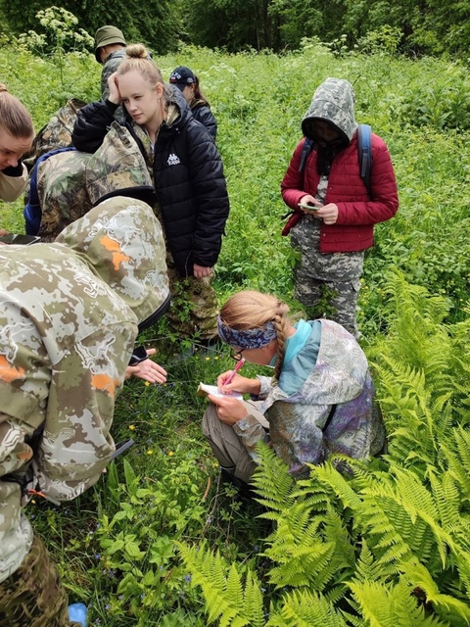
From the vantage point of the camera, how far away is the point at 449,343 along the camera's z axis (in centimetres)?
276

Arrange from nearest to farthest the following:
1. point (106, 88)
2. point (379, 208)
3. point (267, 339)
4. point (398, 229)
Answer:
point (267, 339) → point (379, 208) → point (106, 88) → point (398, 229)

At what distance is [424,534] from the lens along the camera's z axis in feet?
5.69

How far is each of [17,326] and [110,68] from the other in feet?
10.9

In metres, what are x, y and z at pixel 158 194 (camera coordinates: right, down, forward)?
(-0.50, -0.78, 3.05)

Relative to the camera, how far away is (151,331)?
11.5ft

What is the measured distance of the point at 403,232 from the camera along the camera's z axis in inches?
190

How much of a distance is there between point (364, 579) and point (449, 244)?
3.50m

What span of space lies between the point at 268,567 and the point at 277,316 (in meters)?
1.22

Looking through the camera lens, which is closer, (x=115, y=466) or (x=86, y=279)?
(x=86, y=279)

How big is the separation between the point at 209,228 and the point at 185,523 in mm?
1831

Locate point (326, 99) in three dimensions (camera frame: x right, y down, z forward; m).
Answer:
(0.56, -1.30, 2.85)

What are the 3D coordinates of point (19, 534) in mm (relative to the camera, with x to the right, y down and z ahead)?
(-656, 670, 1423)

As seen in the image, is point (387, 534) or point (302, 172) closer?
point (387, 534)

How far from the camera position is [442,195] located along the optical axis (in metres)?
5.15

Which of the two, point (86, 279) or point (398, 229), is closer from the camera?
point (86, 279)

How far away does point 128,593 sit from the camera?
6.53 ft

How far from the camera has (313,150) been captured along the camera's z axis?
319 cm

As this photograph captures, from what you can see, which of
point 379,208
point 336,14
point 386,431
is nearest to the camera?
point 386,431

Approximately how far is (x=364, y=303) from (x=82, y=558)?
2.90m

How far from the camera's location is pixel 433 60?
459 inches

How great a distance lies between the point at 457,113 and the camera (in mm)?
7785

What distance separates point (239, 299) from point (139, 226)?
23.0 inches
